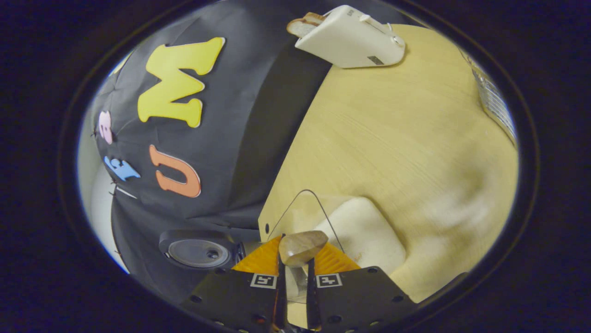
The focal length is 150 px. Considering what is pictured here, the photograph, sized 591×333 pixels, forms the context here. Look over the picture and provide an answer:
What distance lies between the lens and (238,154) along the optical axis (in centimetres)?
54.0

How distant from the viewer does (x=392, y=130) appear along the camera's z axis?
0.698 feet

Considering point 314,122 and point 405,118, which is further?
point 314,122

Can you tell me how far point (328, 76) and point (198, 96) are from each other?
1.387 feet

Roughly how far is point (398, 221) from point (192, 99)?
604 millimetres

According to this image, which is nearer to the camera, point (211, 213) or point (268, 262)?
point (268, 262)

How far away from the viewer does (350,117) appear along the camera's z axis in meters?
0.309

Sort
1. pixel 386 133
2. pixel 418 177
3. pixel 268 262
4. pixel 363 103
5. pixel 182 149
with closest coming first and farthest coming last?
pixel 268 262 < pixel 418 177 < pixel 386 133 < pixel 363 103 < pixel 182 149

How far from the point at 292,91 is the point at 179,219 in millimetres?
978

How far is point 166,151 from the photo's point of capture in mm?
436

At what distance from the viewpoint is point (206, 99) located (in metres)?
0.341

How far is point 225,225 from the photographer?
0.880 metres

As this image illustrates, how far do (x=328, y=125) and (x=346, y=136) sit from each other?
85 mm

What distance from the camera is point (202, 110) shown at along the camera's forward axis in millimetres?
365

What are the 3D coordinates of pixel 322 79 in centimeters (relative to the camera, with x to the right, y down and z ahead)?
(10.2, -37.3, 38.3)

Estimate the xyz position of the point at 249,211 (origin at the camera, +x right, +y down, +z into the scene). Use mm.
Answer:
(-257, 208, 877)

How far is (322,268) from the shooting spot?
75 mm

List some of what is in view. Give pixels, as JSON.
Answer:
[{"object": "white toaster", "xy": [350, 39]}, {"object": "cooker lid", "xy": [199, 253]}, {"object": "wooden spoon", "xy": [302, 248]}]
